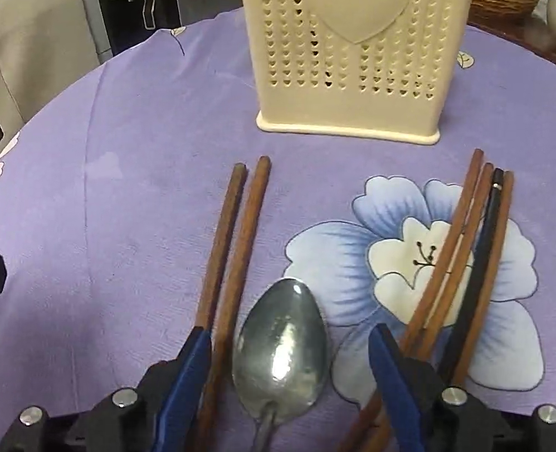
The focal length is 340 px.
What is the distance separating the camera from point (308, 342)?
116mm

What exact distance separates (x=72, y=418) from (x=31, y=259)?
15.5 cm

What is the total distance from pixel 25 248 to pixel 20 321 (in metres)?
0.057

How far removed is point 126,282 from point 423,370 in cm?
14.1

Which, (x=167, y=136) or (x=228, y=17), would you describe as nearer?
(x=167, y=136)

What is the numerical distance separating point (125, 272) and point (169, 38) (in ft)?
1.269

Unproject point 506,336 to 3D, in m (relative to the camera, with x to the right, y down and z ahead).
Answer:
(0.102, 0.048, 0.122)

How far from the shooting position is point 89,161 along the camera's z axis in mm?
234

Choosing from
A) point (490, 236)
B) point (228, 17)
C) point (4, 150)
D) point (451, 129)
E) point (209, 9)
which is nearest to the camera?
point (490, 236)

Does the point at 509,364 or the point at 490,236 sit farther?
the point at 490,236

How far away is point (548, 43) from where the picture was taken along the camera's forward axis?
18.31 inches

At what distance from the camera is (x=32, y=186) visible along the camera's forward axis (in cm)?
22.4

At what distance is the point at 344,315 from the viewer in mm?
141

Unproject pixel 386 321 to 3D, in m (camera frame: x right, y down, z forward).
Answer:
(0.046, 0.040, 0.136)

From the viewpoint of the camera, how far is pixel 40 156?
25.3 centimetres

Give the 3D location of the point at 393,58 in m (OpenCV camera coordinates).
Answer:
(0.068, -0.102, 0.181)

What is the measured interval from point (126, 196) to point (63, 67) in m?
0.881

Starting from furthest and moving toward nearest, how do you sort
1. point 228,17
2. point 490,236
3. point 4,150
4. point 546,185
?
point 228,17
point 4,150
point 546,185
point 490,236

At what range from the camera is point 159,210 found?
0.191 m

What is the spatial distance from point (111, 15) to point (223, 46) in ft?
2.252

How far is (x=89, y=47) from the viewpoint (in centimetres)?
80.2

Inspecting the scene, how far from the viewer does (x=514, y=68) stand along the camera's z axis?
31.7cm

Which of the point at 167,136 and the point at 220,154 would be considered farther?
the point at 167,136
